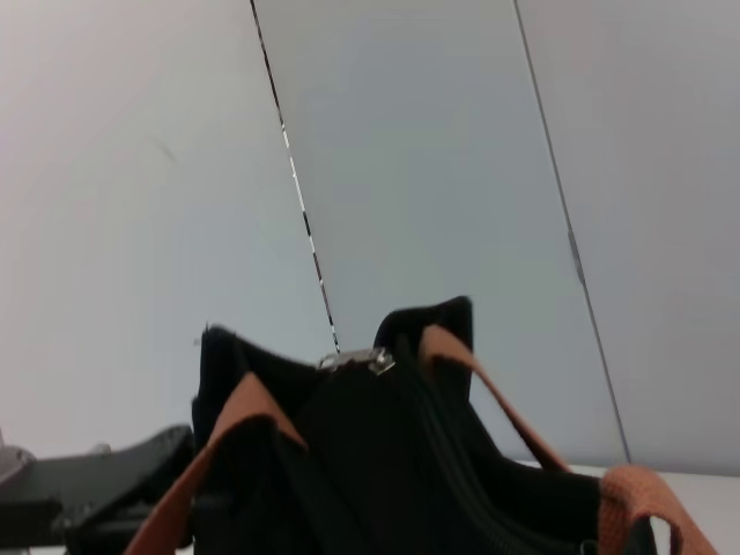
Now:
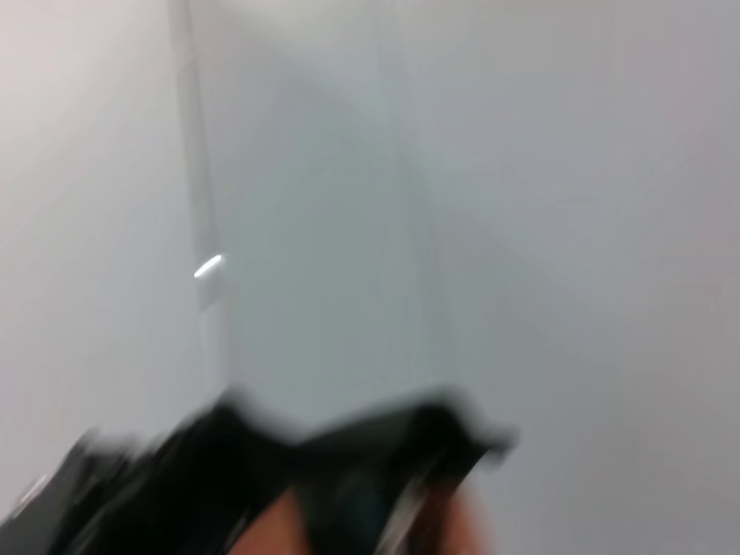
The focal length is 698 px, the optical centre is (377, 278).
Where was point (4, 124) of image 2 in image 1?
out of view
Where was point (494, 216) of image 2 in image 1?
out of view
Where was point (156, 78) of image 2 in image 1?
out of view
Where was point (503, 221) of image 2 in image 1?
out of view
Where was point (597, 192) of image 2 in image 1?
out of view
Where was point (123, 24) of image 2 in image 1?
out of view
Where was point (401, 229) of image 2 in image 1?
out of view
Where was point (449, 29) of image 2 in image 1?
out of view
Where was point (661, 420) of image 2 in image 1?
out of view
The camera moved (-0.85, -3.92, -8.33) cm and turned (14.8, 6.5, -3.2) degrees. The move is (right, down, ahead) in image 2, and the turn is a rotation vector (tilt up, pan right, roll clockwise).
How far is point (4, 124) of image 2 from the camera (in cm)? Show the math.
Match in image 1: out of view, so can't triangulate
Estimated depth ≈ 74.5 cm
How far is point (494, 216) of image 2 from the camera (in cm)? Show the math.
Match in image 1: out of view, so can't triangulate
Estimated depth ≈ 54.3 cm
